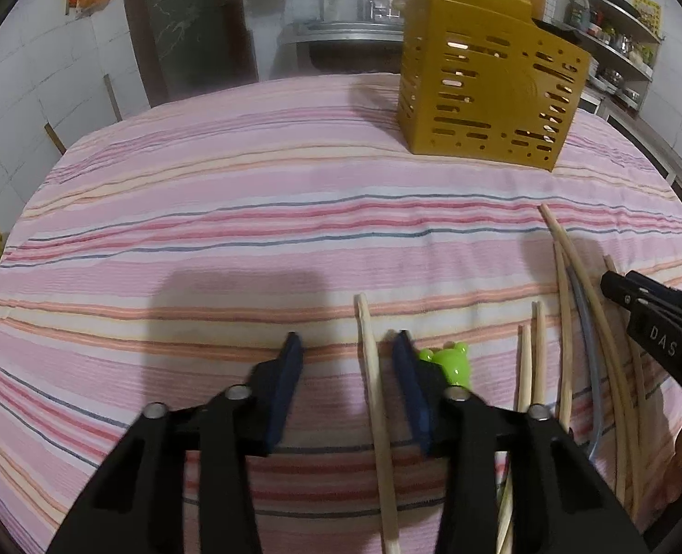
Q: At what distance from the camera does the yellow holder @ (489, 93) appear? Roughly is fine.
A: about 6 inches
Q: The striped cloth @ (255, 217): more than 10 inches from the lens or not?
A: nope
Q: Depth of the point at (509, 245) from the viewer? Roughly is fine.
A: about 6 inches
